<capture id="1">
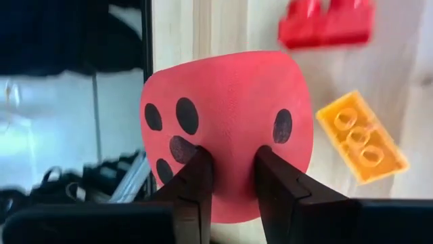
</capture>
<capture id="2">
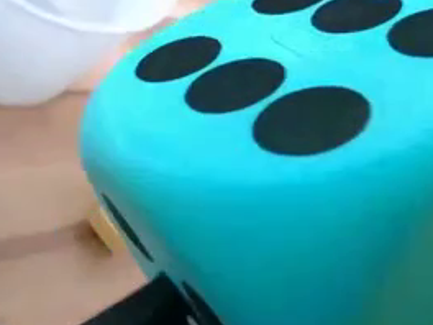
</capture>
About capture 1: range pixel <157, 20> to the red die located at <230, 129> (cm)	25.1
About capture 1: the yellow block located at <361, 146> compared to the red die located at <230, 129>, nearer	red die
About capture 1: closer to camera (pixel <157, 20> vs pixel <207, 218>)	pixel <207, 218>
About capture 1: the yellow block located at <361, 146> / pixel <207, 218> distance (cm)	14.1
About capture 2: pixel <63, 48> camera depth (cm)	27.9
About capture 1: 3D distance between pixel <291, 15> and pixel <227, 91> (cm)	11.9
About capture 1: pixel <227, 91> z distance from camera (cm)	9.0
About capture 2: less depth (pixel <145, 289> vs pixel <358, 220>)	pixel <358, 220>
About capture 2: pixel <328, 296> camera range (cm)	7.2
